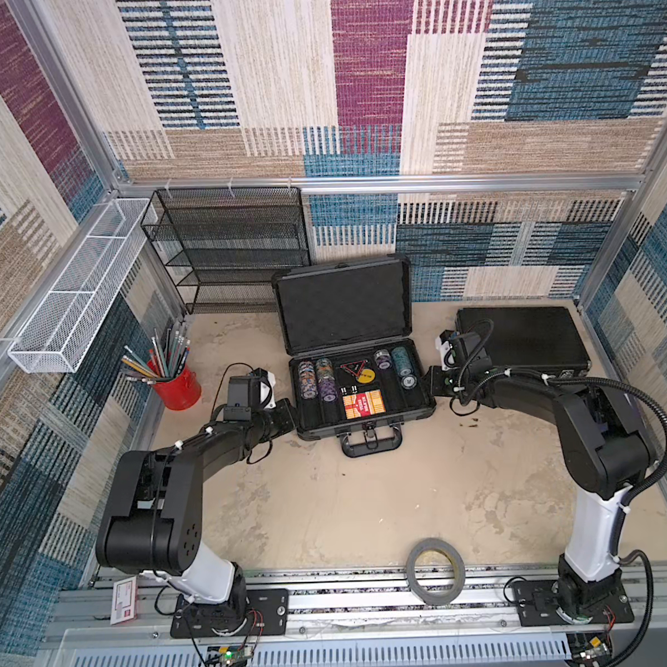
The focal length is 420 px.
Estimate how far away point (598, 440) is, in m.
0.53
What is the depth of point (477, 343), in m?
0.81
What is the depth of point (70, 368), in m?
0.66
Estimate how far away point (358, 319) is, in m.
1.04
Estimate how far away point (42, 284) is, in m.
0.73
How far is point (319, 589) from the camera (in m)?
0.78
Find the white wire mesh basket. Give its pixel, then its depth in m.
(57, 337), 0.714 m
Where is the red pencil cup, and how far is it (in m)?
(185, 387), 0.966 m
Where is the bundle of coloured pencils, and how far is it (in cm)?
(167, 358), 98.1 cm
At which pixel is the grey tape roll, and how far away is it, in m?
(428, 596), 0.741 m
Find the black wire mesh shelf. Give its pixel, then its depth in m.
(198, 228), 1.062 m
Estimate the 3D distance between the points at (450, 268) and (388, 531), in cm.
70.7
